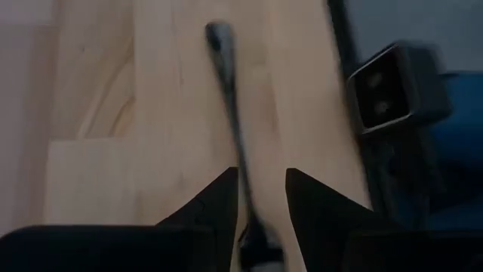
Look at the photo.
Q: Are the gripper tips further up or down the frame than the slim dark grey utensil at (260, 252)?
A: Up
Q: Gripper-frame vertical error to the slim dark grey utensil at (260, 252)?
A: 2.3 in down
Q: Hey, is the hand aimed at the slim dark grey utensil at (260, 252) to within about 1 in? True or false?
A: False
